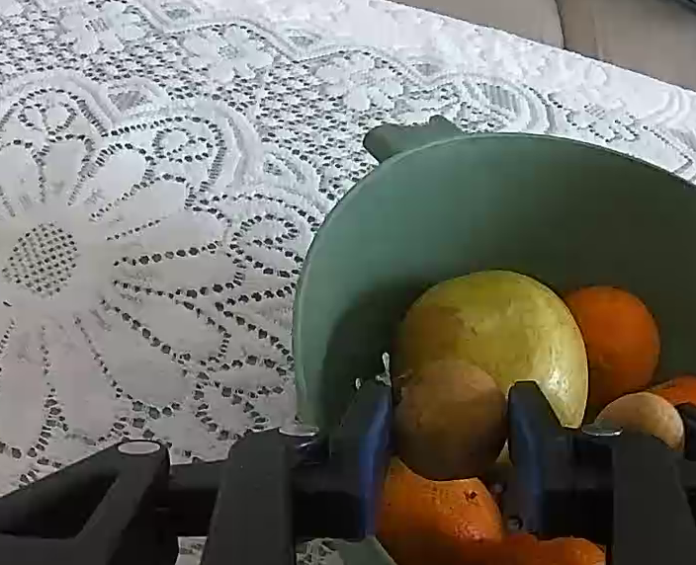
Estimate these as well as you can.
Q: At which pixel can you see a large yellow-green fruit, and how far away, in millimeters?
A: (504,326), 211 millimetres
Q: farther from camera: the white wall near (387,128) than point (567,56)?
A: White wall not found.
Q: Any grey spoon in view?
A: Nope.
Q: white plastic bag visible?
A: Nope.
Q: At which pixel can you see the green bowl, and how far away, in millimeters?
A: (611,208), 255 millimetres
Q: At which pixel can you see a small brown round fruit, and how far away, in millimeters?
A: (448,425), 139 millimetres
